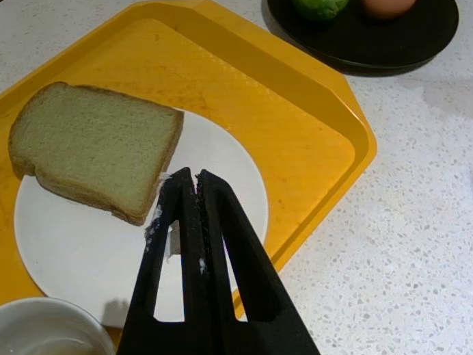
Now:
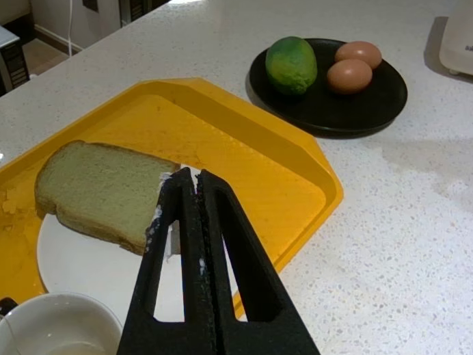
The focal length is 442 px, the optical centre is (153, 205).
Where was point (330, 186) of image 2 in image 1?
[361, 137]
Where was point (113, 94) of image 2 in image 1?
[102, 18]
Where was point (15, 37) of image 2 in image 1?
out of view
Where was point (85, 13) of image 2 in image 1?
out of view
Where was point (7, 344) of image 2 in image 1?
out of view
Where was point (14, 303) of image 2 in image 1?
out of view
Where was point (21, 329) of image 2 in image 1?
out of view
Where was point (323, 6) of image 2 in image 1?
out of view
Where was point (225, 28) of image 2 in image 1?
out of view
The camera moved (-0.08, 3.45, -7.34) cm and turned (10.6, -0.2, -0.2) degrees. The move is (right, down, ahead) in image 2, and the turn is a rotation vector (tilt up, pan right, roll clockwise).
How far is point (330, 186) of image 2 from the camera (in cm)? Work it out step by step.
Same point in image 1: (361, 137)
Lens distortion: small
Corrected for the turn = (361, 137) rotated by (-10.6, 0.2, 0.2) degrees = (361, 220)
Disparity in y = 220 - 186 = 34 px
Pixels from centre = 220 - 205 = 15 px
Depth = (focal length * move down - pixels from centre * move ahead) / disparity = (442 * 3.45 - 15 * (-7.34)) / 34 = (1524.9 - (-110.1)) / 34 = 1635 / 34 = 48.1 cm
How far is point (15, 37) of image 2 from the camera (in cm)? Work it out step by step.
Same point in image 1: out of view, so can't triangulate
Depth by eye ~ 179.7 cm
